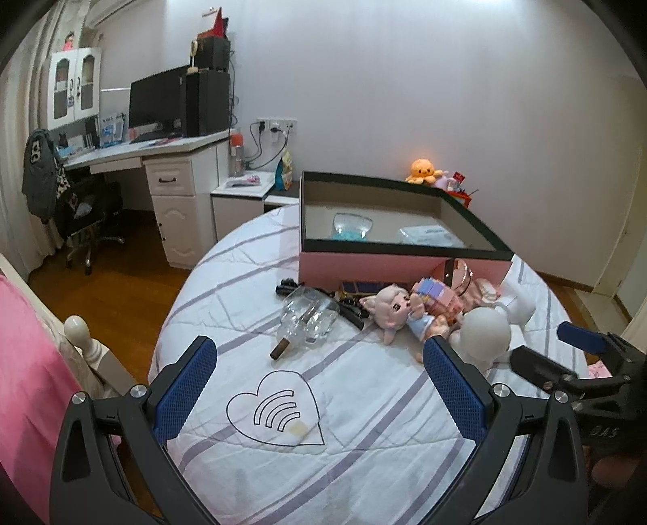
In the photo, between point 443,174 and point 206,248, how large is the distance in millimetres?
1380

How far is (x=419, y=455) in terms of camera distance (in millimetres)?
124

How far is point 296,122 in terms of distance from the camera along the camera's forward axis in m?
1.285

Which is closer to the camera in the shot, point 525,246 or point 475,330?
point 475,330

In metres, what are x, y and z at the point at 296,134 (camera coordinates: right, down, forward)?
(-0.123, -0.775, 1.328)

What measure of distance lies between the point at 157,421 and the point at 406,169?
1.567 metres

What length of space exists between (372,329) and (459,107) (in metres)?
1.526

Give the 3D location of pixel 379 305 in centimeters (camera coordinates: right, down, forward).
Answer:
(5.5, 3.6, 21.7)

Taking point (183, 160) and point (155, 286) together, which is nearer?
point (183, 160)

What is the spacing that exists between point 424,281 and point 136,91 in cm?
192.6

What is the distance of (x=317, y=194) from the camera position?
1.417 feet

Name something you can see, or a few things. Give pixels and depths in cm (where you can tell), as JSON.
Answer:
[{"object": "heart drawing", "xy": [275, 411], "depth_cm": 15.0}, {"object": "flat packet", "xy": [429, 234], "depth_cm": 31.0}, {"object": "clear bottle", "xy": [307, 318]}, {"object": "clear bowl", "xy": [351, 227]}]

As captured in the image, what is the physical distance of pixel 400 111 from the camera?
3.830ft

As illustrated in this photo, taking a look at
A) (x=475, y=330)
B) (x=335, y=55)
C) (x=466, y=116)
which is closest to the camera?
(x=475, y=330)

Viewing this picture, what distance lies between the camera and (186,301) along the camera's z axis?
225 mm

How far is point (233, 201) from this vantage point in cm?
120.8

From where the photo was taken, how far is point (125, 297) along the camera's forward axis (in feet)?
3.587

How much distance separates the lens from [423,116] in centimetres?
115.8
